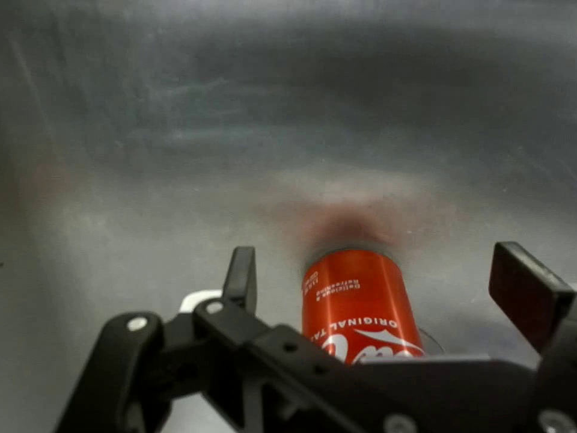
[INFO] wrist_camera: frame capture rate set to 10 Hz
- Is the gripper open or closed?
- The gripper is open.
- How much distance lies between the red can at column 356, row 295 and the surface at column 280, row 289, point to point? Use mm. A rough figure will do.
- 62 mm
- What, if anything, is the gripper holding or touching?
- The gripper does not appear to be holding anything, although a red can lies between its fingers.
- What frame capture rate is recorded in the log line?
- 10 Hz
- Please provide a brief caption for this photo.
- Red Coca-Cola can near a robotic gripper
- please estimate depth for the red can at column 356, row 295
Use mm. A rough figure will do.
- 204 mm
